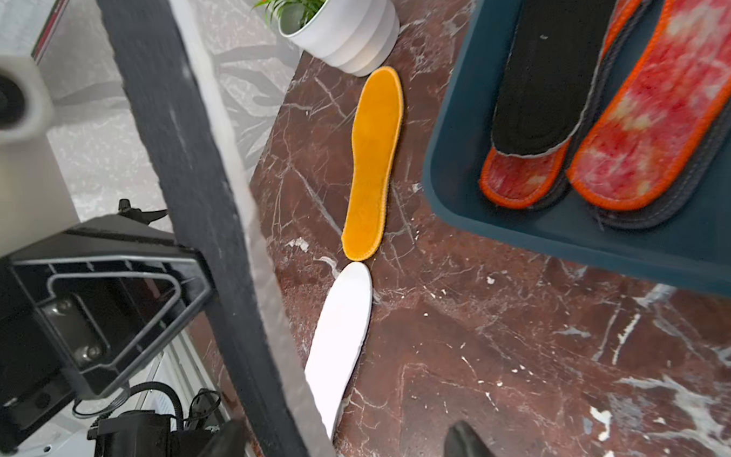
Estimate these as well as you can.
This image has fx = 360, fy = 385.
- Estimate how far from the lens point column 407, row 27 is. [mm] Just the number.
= 472
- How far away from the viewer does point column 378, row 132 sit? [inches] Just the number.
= 17.4
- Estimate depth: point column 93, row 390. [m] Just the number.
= 0.144
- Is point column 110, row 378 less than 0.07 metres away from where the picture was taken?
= no
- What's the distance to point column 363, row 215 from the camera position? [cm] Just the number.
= 41.6
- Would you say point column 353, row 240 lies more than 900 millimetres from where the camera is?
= no
